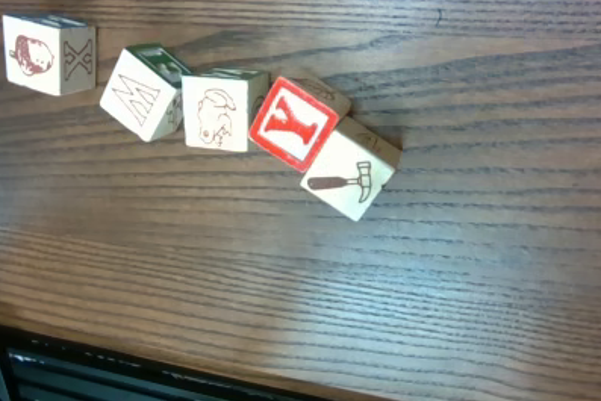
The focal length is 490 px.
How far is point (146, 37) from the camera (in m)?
0.236
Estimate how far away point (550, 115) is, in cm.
19.9
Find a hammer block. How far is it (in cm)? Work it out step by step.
Pixel: (350, 171)
Opposite edges: (329, 203), (375, 133)
Apparent span = sqrt((375 - 329)^2 + (203 - 133)^2) = 84 px
Physical span: about 3.7 cm
Distance from the camera = focal length * physical span / apparent span = 490 * 3.7 / 84 = 21.6 cm
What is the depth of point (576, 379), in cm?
24.5
